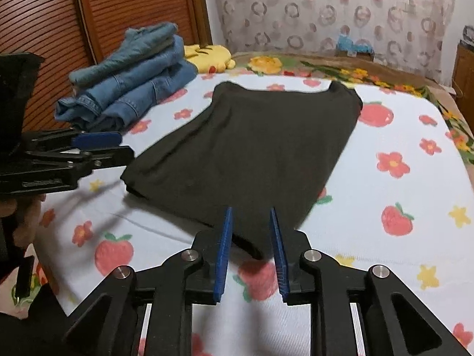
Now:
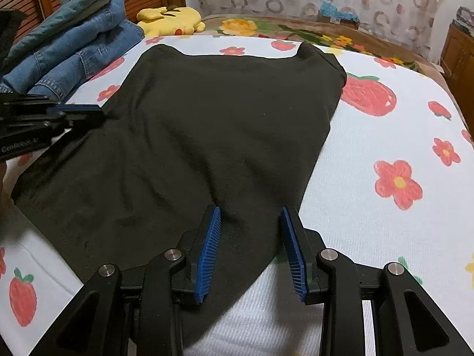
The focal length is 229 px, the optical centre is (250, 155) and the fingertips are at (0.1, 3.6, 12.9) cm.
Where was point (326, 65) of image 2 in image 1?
[348, 97]
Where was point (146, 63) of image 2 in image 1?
[223, 94]
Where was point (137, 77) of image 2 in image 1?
[219, 104]
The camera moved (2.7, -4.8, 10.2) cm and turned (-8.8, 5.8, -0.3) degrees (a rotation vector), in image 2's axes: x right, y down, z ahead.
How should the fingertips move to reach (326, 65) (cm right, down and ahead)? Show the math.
Match in image 1: (348, 97)
Lens distortion: too large to triangulate
Depth by eye ≈ 22.6 cm
Right of the camera ≈ 8.3 cm
Down from the camera ≈ -9.7 cm
From the fingertips = (right, down, depth) - fingertips = (8.3, -9.7, 22.6) - (0.1, 3.6, 12.9) = (8.2, -13.3, 9.7) cm
If I closed now, would that point be between the fingertips? no
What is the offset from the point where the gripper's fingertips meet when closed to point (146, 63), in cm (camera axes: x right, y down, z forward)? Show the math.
Match in image 1: (223, 94)
Lens distortion: too large to triangulate
Depth by eye ≈ 23.3 cm
Right of the camera ≈ -12.2 cm
Down from the camera ≈ -10.7 cm
From the fingertips = (right, down, depth) - fingertips = (-12.2, -10.7, 23.3) - (0.1, 3.6, 12.9) = (-12.3, -14.3, 10.4) cm
If I closed now, would that point be between the fingertips? no
